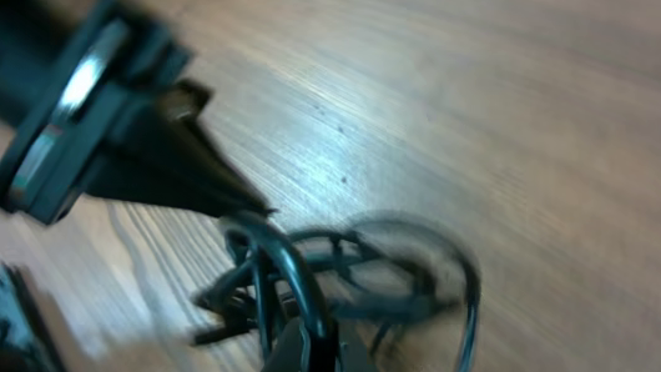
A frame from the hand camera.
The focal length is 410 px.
### Tell me: the surface at (331, 194) or the surface at (599, 333), which is nearer the camera? Tell me briefly.
The surface at (599, 333), by the look of it.

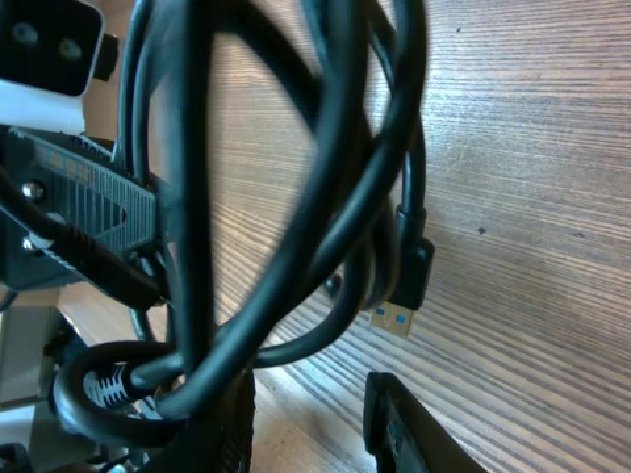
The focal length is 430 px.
### Tell me: the surface at (565, 368) or the surface at (146, 175), which is nearer the camera? Tell me briefly.
The surface at (146, 175), by the look of it.

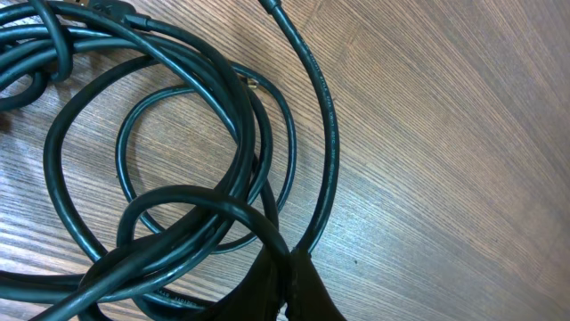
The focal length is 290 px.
### Tell me: the surface at (170, 211) or the surface at (525, 114), which is nearer the camera? Tell me briefly.
The surface at (170, 211), by the look of it.

